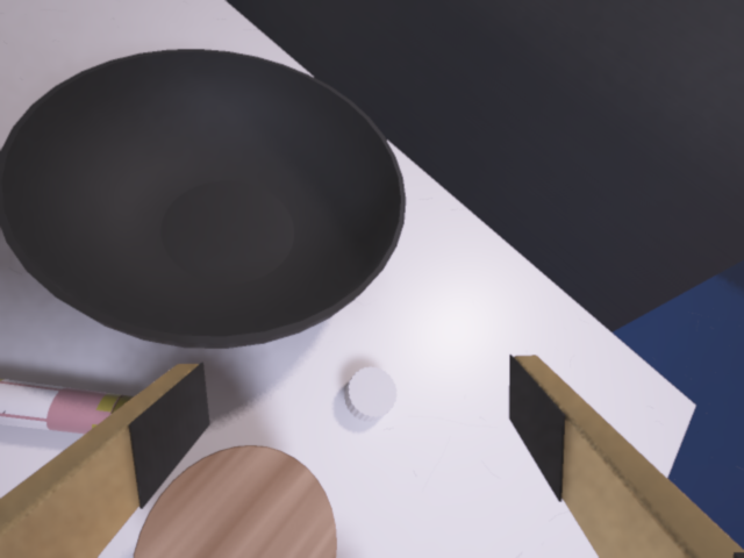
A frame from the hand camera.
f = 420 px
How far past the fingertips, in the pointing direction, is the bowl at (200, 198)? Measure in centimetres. Close to 14.1 centimetres.
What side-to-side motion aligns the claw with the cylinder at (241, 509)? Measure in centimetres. 3.4 centimetres to the left, roughly.
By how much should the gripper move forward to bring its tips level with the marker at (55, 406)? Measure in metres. 0.038 metres forward.
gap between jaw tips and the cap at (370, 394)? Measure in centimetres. It measures 9.1 centimetres.
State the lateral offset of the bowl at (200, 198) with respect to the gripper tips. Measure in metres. Should be 0.105 metres to the left.
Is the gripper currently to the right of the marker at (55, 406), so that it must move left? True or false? True.
